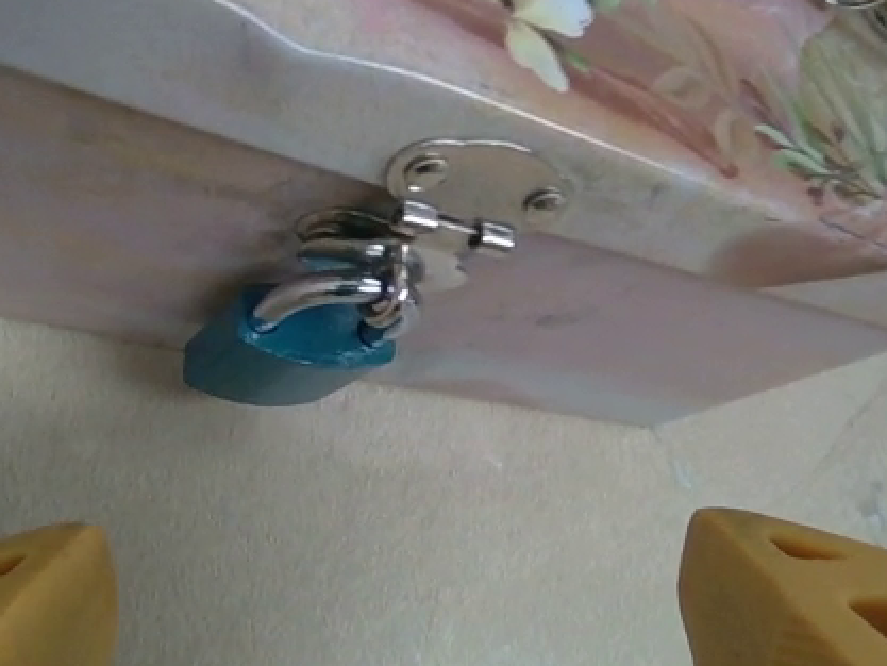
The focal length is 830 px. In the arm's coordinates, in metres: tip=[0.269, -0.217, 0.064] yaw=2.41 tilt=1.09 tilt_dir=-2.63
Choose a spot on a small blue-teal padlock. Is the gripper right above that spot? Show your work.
Small blue-teal padlock: pixel (294, 339)
Spot straight below the gripper: (221, 603)
Offset right in the picture ≈ -0.006 m (measured parallel to the ground, though from here the point appears right of the landing spot)
Offset up in the picture ≈ 0.031 m
Picture right, in the arm's axes = (cos(yaw), sin(yaw)) = (cos(2.41), sin(2.41)) = (-0.744, 0.668)
Picture up, in the arm's axes = (-sin(yaw), cos(yaw)) = (-0.668, -0.744)
Move = offset right × picture right + offset up × picture up = -0.006 × (-0.744, 0.668) + 0.031 × (-0.668, -0.744) = (-0.016, -0.027) m
Goal = tip + move = (0.269, -0.217) + (-0.016, -0.027) = (0.253, -0.244) m
Length of the move = √((-0.016)² + (-0.027)²) = 0.031 m
Lined up (within 0.02 m)? 0.031 ≥ 0.02, so no
